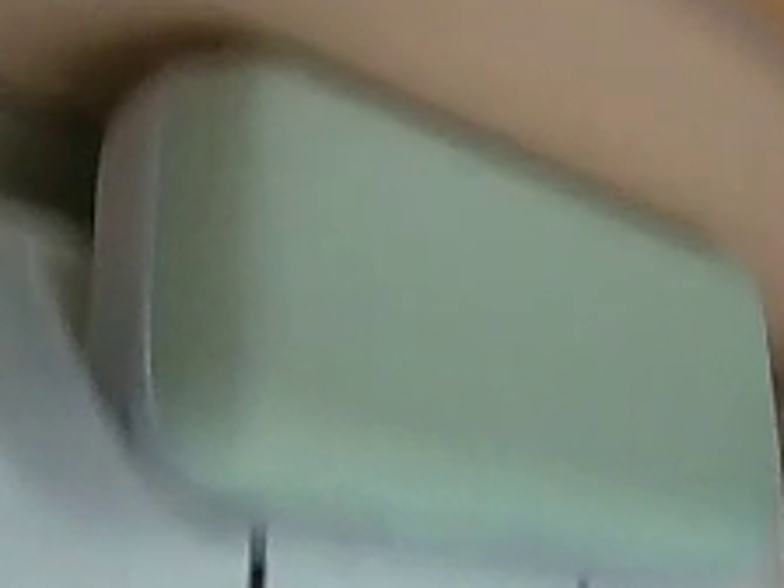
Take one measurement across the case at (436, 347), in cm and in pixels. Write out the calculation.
Real size ~ 7.5 cm
Edges: (398, 549), (475, 144)
Size in pixels = sqrt((475 - 398)**2 + (549 - 144)**2) = 412 px
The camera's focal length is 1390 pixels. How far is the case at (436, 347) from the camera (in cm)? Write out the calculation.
Depth = focal length * real size / size in pixels = 1390 * 7.5 / 412 = 25.3 cm
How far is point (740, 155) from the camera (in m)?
0.278
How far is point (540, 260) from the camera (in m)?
0.267
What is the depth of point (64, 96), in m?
0.241
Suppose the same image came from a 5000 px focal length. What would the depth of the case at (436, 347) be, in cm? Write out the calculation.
Depth = focal length * real size / size in pixels = 5000 * 7.5 / 412 = 91.0 cm
